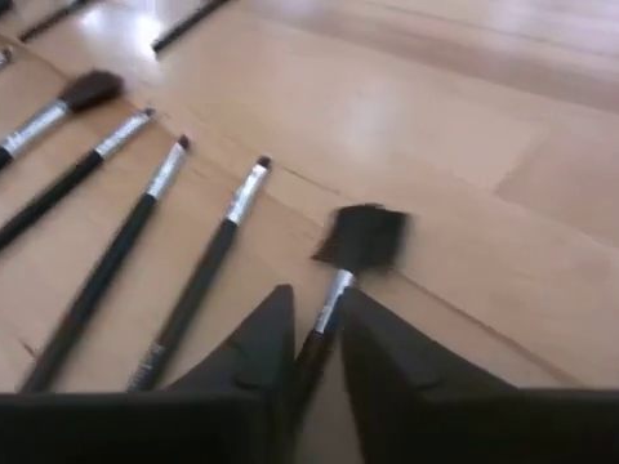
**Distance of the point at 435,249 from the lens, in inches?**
4.0 in

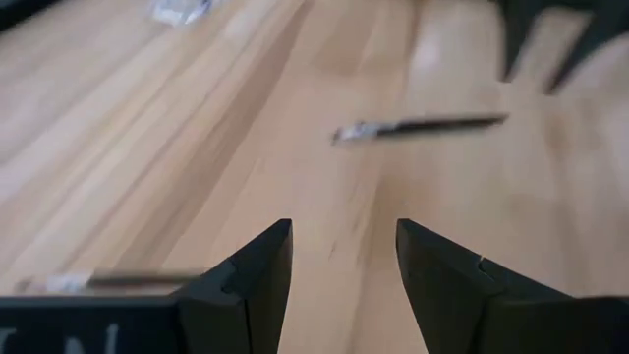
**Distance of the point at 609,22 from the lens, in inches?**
5.0 in

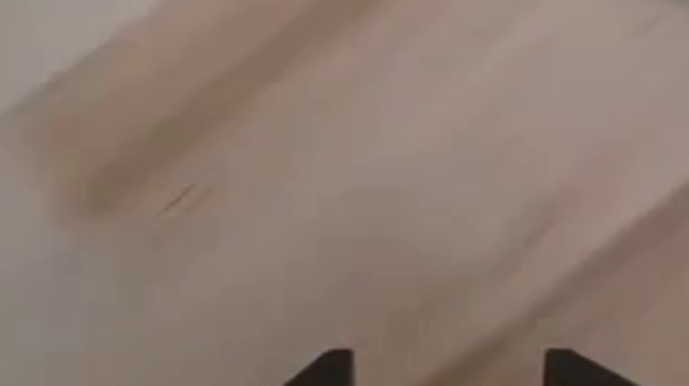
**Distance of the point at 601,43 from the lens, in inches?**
5.8 in

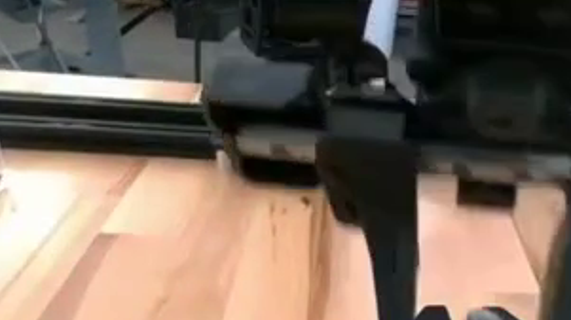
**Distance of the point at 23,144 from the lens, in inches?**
21.1 in

